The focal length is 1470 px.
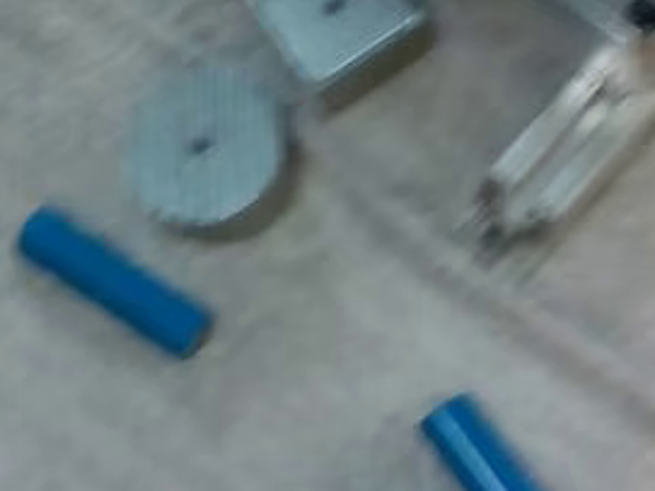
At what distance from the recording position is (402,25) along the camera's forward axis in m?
0.439

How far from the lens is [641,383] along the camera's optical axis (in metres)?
0.438

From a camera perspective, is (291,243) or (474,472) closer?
(474,472)

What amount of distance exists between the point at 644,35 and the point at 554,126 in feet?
0.143

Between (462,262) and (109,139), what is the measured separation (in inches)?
4.73

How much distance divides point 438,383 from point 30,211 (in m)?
0.142

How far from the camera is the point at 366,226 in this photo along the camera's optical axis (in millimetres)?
457

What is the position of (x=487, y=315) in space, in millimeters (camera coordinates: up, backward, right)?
(-21, -447, 48)

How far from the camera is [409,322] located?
0.450 meters

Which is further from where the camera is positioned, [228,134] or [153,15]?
[153,15]

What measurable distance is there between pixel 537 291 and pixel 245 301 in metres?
0.089

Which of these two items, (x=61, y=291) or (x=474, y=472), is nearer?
(x=474, y=472)

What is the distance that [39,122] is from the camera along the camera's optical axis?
47.7 centimetres

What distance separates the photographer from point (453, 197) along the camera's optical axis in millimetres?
457

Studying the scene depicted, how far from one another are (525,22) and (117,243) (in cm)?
14.5

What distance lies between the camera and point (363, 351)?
450 millimetres

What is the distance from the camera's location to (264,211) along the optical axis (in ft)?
1.462

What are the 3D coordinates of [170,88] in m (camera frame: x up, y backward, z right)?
(0.048, -0.445, -0.048)

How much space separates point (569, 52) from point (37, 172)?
0.560 ft

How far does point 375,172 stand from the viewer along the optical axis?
461 mm

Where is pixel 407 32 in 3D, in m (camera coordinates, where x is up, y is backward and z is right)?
(0.063, -0.440, 0.023)
